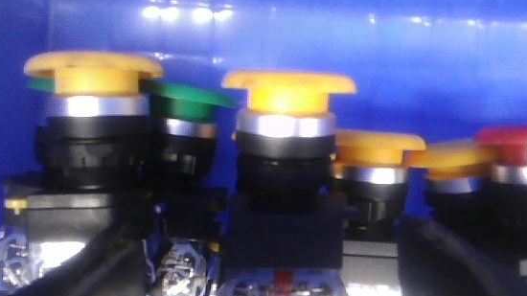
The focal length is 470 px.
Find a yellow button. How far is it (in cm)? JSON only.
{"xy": [278, 92], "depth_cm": 13.0}
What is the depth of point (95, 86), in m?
0.14
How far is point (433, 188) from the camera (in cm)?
17.0
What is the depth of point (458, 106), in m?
0.19
